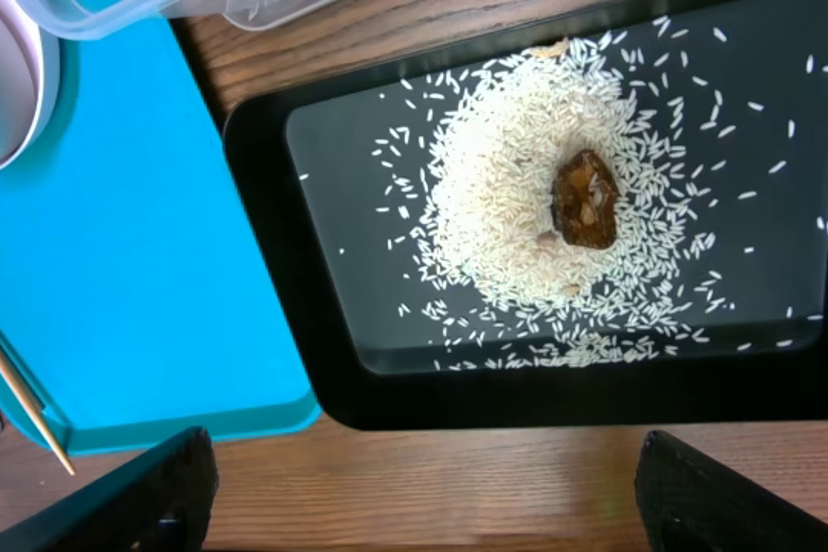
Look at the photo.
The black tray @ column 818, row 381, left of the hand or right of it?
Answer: Right.
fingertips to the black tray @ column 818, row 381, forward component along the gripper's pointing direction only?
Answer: Approx. 122mm.
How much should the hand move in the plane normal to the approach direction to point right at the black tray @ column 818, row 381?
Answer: 188mm right / 73mm down.
